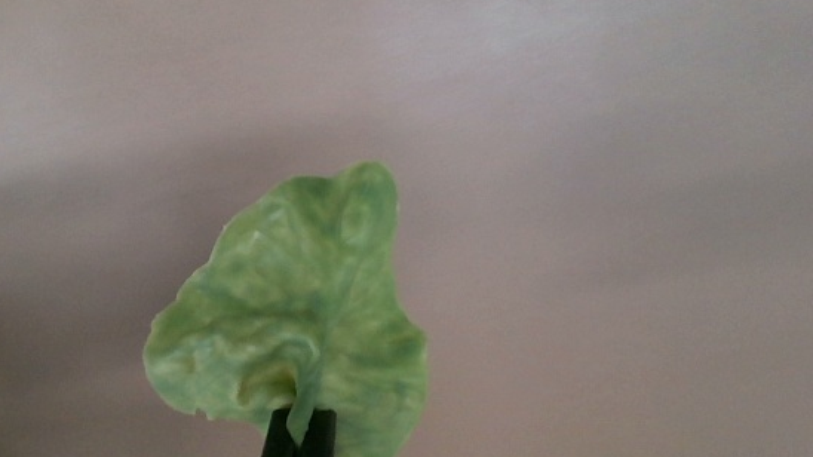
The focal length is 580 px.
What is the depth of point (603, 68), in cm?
37.0
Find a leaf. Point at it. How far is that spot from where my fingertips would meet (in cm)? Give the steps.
Where the fingertips would meet: at (304, 438), depth: about 16.4 cm
Leaf: at (290, 319), depth: about 15.7 cm
Forward = object depth - fingertip depth = 15.7 - 16.4 = -0.7 cm
Right of the fingertips: about -0.3 cm
Down from the fingertips: about -3.5 cm
Straight-line distance = sqrt(forward^2 + right^2 + down^2) = sqrt((-0.7)^2 + (-0.3)^2 + (-3.5)^2) = 3.6 cm
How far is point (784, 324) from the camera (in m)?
0.403
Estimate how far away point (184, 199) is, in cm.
40.2
